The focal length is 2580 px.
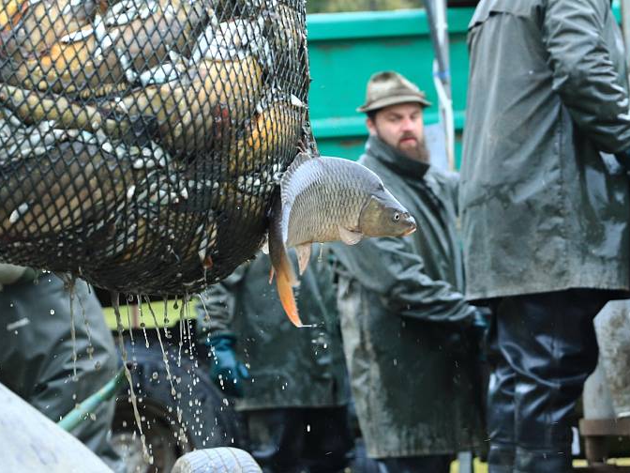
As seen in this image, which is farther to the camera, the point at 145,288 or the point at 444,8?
the point at 444,8

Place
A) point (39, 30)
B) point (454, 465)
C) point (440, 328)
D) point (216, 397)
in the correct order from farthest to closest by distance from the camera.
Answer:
point (454, 465) > point (216, 397) > point (440, 328) > point (39, 30)

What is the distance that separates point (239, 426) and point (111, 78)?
10156mm

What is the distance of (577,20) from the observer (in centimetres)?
928

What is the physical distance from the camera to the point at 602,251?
9.33 metres

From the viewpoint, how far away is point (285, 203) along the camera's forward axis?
4.39m

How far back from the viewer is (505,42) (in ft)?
31.7

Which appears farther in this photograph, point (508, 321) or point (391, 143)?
point (391, 143)

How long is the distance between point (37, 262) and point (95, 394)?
6191 mm

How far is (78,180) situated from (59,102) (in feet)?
0.42

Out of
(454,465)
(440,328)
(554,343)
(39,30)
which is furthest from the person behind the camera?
(454,465)

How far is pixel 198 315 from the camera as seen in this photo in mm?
13647

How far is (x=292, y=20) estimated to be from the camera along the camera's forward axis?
4535 millimetres

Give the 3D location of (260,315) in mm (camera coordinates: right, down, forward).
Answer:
(-286, 413, 13453)

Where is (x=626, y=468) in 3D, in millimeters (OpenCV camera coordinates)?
(1259, 937, 10440)

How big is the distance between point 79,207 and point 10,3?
13.5 inches

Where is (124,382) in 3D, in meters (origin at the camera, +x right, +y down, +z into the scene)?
(-0.86, 0.66, 11.70)

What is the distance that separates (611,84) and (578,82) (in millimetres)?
127

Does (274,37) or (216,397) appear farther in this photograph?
(216,397)

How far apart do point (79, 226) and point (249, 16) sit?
18.7 inches

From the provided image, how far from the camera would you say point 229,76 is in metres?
4.11

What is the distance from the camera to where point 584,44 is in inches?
363

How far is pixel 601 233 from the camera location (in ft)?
30.8
